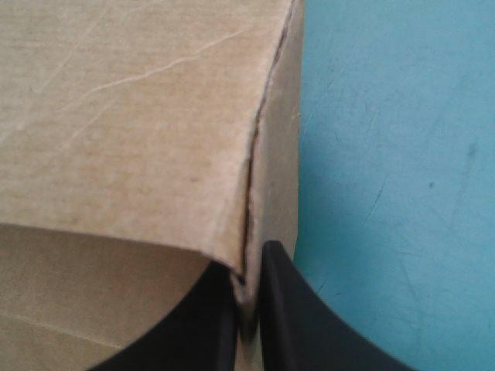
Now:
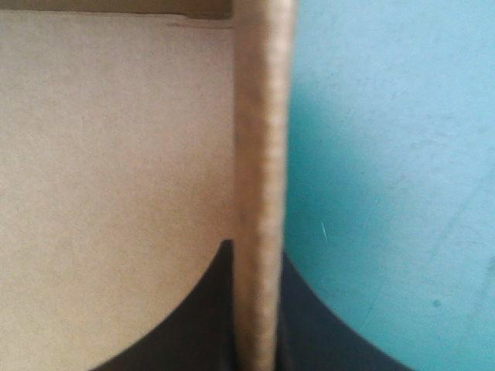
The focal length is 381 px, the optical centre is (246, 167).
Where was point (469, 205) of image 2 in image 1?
[449, 107]
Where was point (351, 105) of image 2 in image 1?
[356, 40]
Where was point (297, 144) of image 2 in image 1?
[316, 73]
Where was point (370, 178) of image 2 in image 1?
[373, 93]
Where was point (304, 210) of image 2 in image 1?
[323, 123]
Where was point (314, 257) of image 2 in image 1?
[332, 159]
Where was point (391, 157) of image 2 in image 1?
[388, 76]
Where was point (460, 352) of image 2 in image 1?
[453, 224]
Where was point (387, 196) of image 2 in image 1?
[387, 105]
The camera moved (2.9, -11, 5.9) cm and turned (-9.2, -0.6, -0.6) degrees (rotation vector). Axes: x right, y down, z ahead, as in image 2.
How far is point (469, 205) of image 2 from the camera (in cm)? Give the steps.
Same point in image 1: (449, 107)
Lens distortion: small
Without the rotation = (449, 107) rotated by (9.2, 0.6, 0.6) degrees = (463, 44)
Disparity in y = 44 - 205 = -161 px
Pixels from centre = 44 - 167 = -123 px
Depth = (focal length * move down - pixels from centre * move ahead) / disparity = (381 * (-11) - (-123) * 5.9) / (-161) = (-4191 - (-725.7)) / (-161) = -3465.3 / (-161) = 21.5 cm
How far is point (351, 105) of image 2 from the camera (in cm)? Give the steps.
Same point in image 1: (356, 40)
Lens distortion: small
Without the rotation = (356, 40) rotated by (9.2, 0.6, 0.6) degrees = (370, -32)
Disparity in y = -32 - 105 = -137 px
Pixels from centre = -32 - 167 = -199 px
Depth = (focal length * move down - pixels from centre * move ahead) / disparity = (381 * (-11) - (-199) * 5.9) / (-137) = (-4191 - (-1174.1)) / (-137) = -3016.9 / (-137) = 22.0 cm
